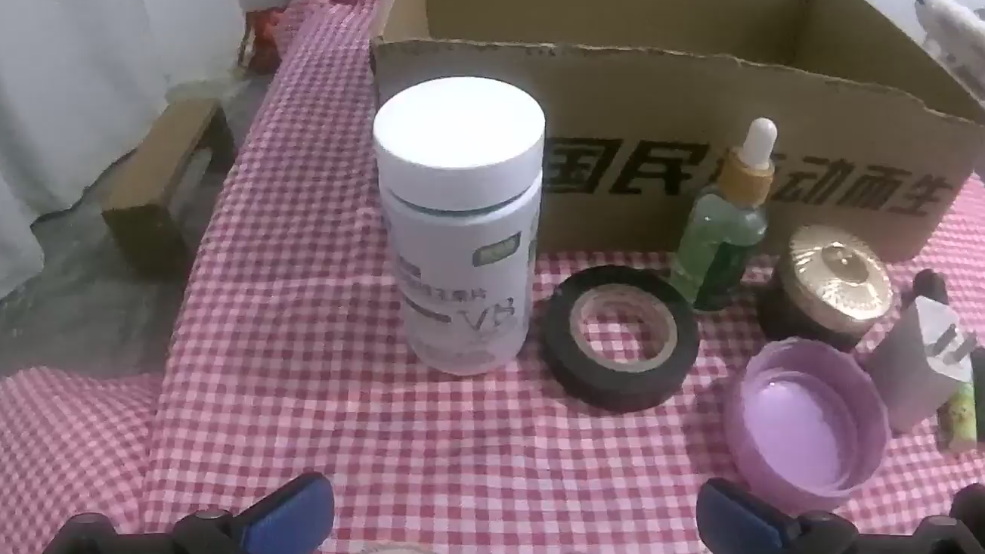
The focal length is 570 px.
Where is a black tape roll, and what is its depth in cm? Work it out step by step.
Pixel: (608, 383)
Edges: (549, 301), (687, 373)
Size in pixels = √((687 − 549)² + (373 − 301)²) = 156 px
Physical size ≈ 6.2 cm
Depth = focal length × physical size / size in pixels = 570 × 6.2 / 156 = 22.7 cm
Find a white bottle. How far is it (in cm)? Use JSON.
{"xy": [456, 144], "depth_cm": 14.4}
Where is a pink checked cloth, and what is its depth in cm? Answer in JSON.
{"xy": [292, 372], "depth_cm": 22.0}
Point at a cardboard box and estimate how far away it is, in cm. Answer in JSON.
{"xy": [868, 103], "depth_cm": 18.1}
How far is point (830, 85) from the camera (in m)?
0.175
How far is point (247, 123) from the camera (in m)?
1.034
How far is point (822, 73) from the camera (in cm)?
33.3
